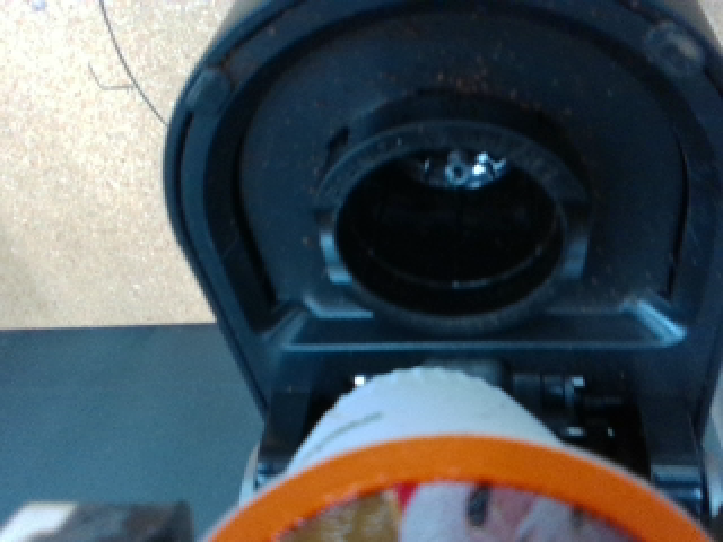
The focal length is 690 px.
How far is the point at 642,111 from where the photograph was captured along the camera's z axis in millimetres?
128

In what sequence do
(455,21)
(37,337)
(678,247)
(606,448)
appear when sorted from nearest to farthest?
(455,21) → (678,247) → (606,448) → (37,337)

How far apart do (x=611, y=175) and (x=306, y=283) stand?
7.6 centimetres

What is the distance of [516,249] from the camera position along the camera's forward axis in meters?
0.165

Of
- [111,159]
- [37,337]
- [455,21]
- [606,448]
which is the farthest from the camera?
[37,337]

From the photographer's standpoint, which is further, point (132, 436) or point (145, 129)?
point (132, 436)

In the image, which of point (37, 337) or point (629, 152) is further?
point (37, 337)

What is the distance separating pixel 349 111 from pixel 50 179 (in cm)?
45.0

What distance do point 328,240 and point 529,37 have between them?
0.190 feet

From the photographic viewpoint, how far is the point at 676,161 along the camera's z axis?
13.4cm

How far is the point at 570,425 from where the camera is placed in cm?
17.7

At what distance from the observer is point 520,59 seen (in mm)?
124

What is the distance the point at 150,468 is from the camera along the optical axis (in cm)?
51.3

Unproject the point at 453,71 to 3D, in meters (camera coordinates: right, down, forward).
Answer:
(0.015, -0.037, 0.127)

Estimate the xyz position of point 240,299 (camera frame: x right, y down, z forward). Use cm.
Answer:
(-3.2, 0.7, 16.6)

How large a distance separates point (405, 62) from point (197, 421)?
46.1 centimetres

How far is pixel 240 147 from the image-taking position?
145 millimetres

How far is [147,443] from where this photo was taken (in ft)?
1.736

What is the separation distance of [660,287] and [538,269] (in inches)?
1.11

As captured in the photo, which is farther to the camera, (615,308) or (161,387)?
(161,387)

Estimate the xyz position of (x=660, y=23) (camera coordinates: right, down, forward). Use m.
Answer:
(0.045, -0.038, 0.108)

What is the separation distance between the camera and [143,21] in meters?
0.419

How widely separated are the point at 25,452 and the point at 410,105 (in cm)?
53.1
